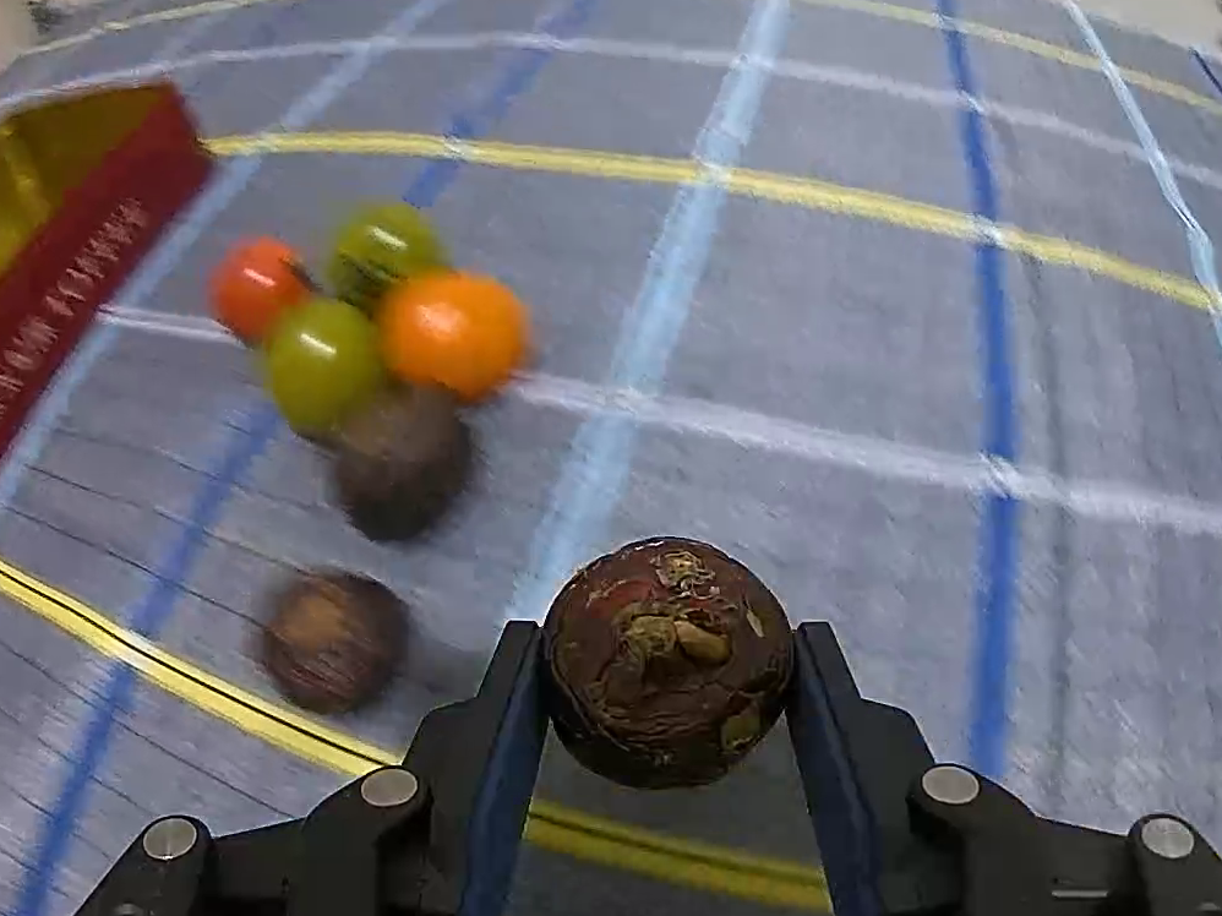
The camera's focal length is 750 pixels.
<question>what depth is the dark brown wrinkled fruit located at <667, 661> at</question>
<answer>approx. 4.0 in</answer>
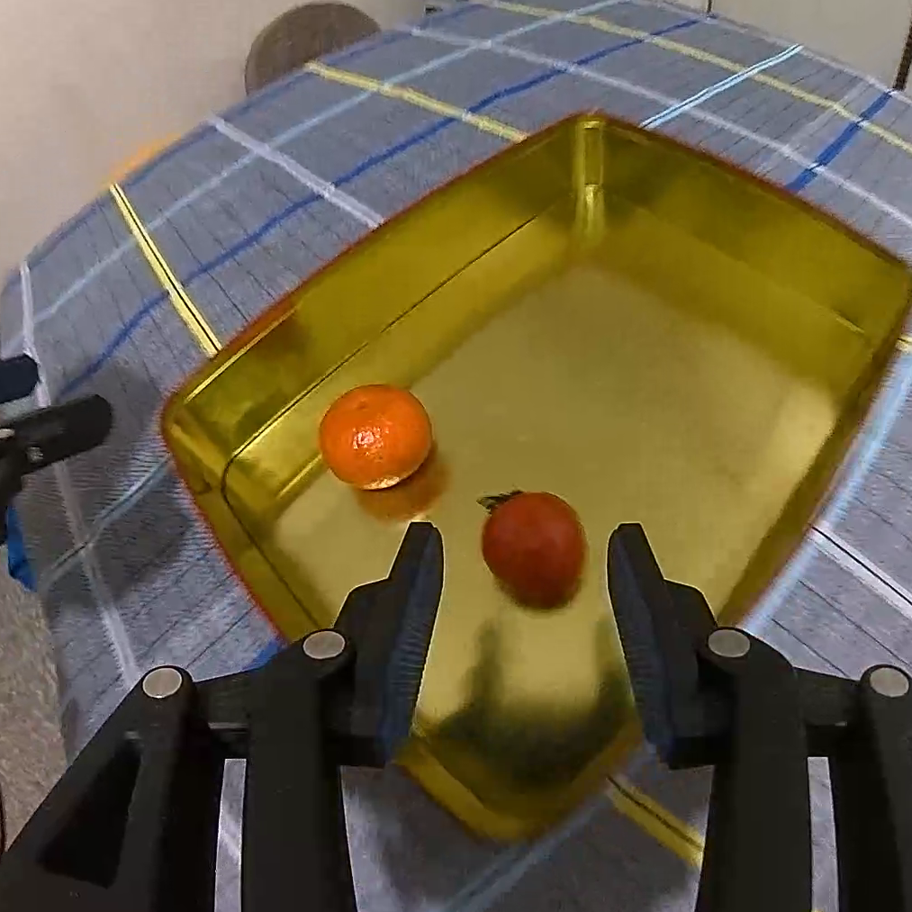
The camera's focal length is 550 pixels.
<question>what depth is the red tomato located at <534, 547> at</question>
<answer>approx. 5.9 in</answer>
